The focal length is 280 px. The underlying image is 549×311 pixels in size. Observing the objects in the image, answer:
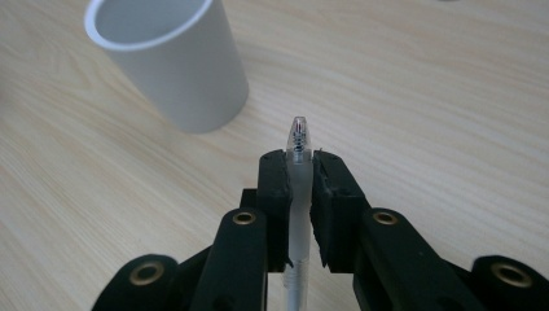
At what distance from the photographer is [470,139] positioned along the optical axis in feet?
0.668

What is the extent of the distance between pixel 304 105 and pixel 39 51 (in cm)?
32.3

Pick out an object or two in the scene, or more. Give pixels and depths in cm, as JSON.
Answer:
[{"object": "cup", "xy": [172, 61], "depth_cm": 16.8}, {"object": "translucent pen", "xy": [298, 195], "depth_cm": 9.4}]

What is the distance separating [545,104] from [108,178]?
345mm

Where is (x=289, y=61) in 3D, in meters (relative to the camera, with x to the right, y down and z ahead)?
(0.015, -0.088, 0.261)

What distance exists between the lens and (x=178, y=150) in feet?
0.772

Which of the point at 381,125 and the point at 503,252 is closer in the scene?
the point at 503,252

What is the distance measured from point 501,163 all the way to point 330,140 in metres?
0.118

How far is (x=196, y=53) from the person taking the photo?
172 mm

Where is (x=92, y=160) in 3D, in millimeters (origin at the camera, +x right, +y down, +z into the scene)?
(-158, 3, 244)

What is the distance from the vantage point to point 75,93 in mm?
285

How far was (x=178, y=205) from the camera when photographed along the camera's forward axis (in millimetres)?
214

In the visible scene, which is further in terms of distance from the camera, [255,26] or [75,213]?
[255,26]

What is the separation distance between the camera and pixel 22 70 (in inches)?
12.39

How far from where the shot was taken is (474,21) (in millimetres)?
251

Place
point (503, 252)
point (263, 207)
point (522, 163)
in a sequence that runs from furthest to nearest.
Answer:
point (522, 163) > point (503, 252) > point (263, 207)

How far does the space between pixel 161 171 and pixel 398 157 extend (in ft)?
0.606

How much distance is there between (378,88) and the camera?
23.4 cm
